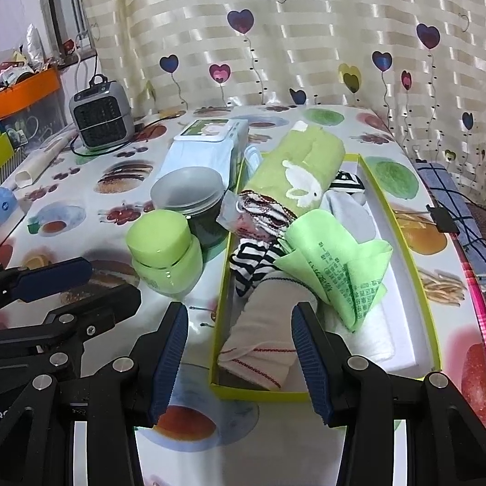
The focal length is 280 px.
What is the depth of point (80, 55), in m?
0.610
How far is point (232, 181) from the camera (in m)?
0.307
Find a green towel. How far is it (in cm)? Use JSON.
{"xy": [344, 271], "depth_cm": 18.0}
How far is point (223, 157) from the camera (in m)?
0.309
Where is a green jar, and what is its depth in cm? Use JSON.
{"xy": [161, 242], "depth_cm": 20.4}
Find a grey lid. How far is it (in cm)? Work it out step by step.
Location: (189, 190)
Edge pixels: (151, 197), (223, 185)
Size in pixels = √((223 - 151)² + (197 - 185)²) = 73 px
Real size ≈ 6.8 cm
Distance = focal length · real size / size in pixels = 280 · 6.8 / 73 = 26.1 cm
